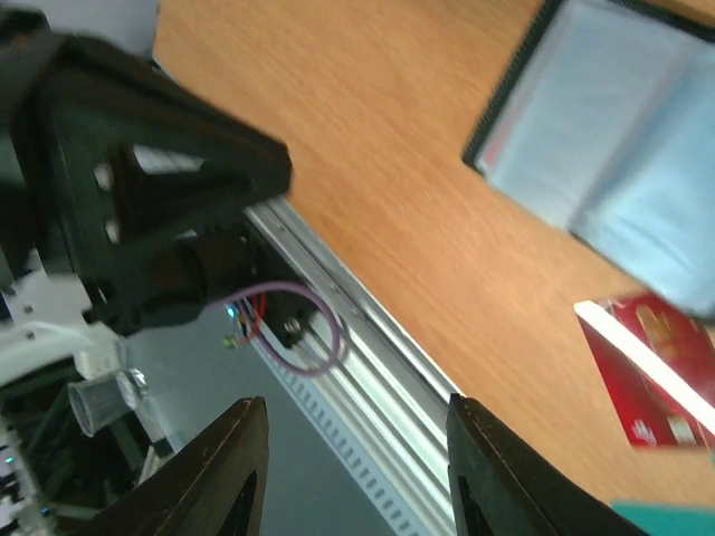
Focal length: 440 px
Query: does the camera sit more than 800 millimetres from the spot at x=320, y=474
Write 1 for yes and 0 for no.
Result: 0
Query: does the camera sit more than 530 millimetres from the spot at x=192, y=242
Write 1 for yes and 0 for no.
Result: 0
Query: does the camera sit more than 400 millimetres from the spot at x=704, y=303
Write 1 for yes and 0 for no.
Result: 0
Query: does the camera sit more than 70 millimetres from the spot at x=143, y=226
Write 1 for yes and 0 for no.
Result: 1
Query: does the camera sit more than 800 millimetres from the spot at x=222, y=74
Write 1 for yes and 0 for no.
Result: 0
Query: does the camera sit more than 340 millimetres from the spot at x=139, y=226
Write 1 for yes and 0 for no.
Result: 0
